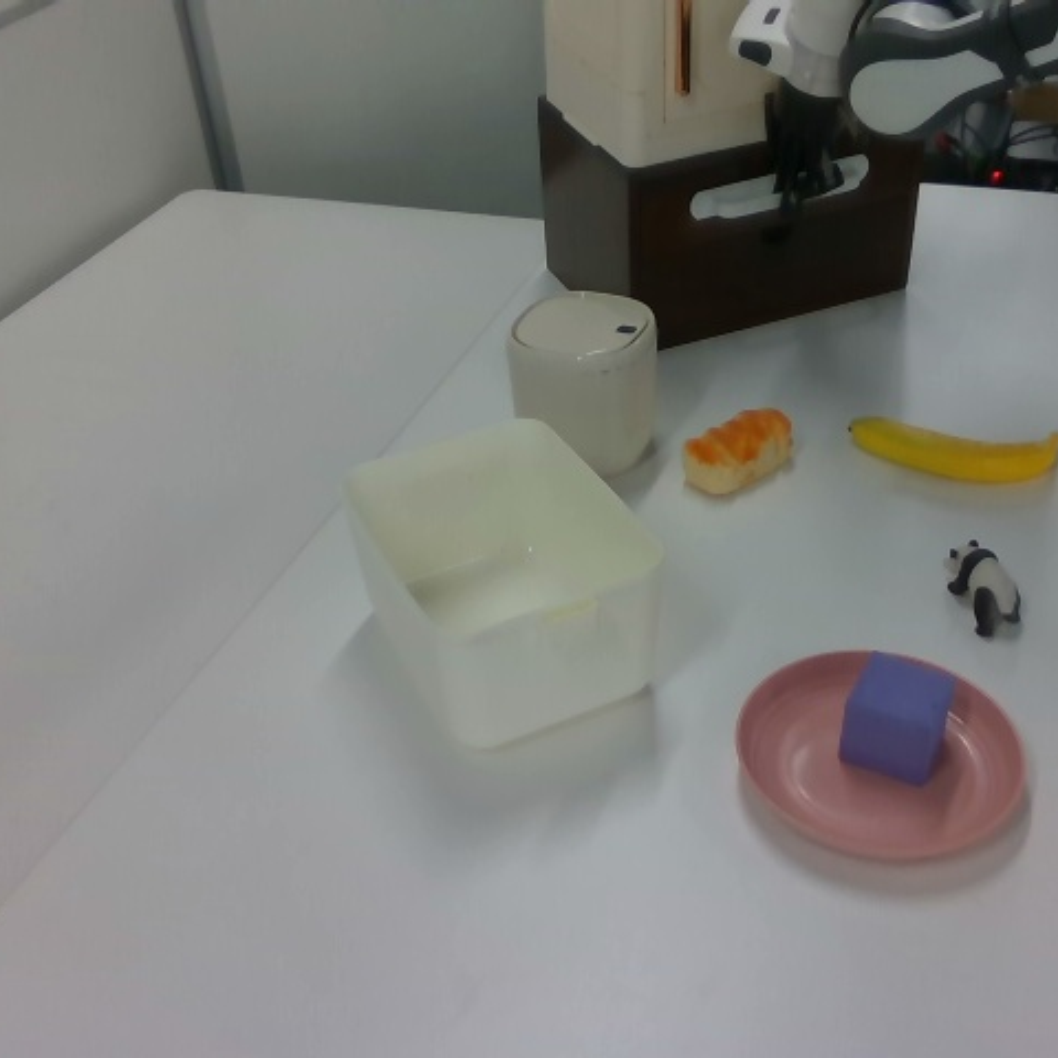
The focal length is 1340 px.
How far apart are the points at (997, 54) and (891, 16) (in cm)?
10.1
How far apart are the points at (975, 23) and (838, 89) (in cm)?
20.2
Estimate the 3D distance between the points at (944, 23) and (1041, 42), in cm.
9.1
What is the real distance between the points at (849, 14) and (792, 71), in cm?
8.9
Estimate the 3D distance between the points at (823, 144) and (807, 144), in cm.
1.9
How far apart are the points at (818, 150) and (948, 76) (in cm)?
24.8
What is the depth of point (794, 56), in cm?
119.5
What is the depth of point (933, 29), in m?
1.042
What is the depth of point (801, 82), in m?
1.213
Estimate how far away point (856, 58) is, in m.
1.076
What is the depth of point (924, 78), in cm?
104.7
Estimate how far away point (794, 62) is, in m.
1.203
